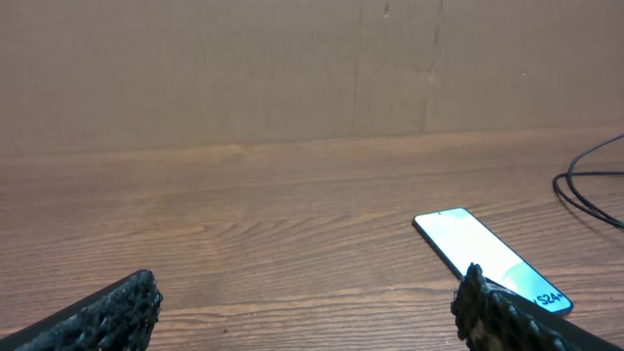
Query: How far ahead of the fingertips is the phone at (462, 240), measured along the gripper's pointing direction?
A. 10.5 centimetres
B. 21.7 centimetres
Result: B. 21.7 centimetres
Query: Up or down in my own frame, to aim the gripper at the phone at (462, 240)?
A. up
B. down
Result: B. down
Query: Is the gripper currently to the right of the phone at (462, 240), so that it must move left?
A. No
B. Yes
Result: A. No
